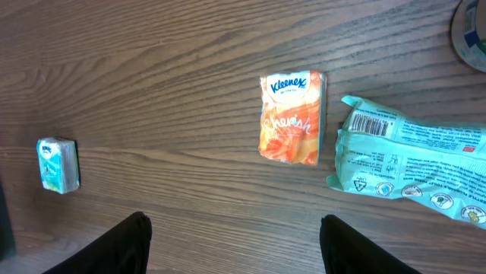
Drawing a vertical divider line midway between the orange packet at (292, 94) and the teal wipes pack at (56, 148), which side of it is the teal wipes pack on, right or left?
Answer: Left.
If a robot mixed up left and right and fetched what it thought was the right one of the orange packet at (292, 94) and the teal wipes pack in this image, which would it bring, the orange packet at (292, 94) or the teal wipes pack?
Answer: The teal wipes pack.
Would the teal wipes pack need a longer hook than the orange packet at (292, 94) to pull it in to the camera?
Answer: Yes.
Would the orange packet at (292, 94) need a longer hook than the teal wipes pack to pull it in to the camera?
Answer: No.
